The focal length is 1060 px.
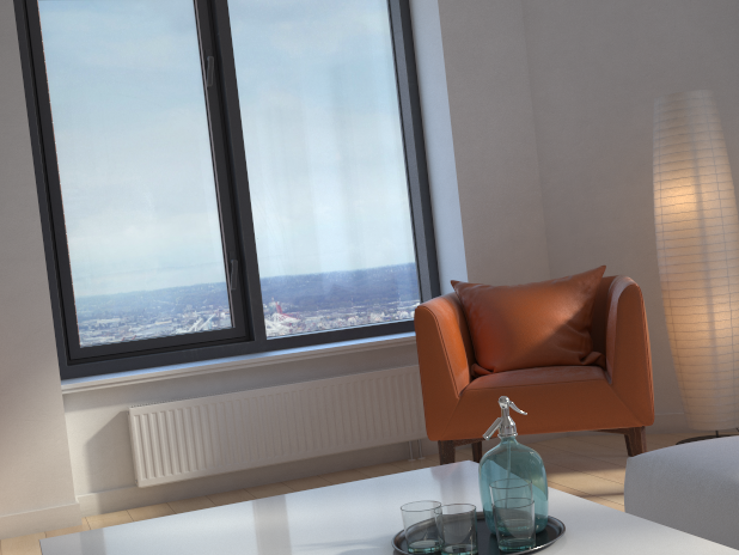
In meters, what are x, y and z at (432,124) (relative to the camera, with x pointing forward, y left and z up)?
(5.35, -0.31, 0.76)

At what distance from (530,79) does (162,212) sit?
1.93 meters

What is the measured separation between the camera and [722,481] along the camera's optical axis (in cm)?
244

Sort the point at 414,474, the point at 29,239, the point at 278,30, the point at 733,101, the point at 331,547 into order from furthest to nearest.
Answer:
1. the point at 278,30
2. the point at 733,101
3. the point at 29,239
4. the point at 414,474
5. the point at 331,547

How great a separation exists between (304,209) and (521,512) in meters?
3.62

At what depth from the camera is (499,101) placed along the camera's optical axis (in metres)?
5.24

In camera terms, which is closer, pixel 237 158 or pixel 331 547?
pixel 331 547

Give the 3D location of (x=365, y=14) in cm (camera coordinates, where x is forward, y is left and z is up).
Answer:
(550, 2, 135)

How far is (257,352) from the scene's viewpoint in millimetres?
5146

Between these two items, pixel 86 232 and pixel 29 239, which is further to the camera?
pixel 86 232

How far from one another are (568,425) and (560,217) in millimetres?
1522

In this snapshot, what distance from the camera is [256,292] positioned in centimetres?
515

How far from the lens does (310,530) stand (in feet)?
7.28

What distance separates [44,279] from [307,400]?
4.27 ft

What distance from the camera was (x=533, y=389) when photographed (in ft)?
13.3

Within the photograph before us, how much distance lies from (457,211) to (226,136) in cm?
119

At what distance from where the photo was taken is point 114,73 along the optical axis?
507cm

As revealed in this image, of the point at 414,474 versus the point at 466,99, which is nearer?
the point at 414,474

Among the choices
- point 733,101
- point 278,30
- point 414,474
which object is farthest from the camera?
point 278,30

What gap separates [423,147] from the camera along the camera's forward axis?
215 inches

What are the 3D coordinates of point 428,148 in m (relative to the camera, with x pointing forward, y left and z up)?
(5.43, -0.30, 0.65)

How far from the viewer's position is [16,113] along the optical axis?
4465mm

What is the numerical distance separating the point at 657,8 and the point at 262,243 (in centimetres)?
219
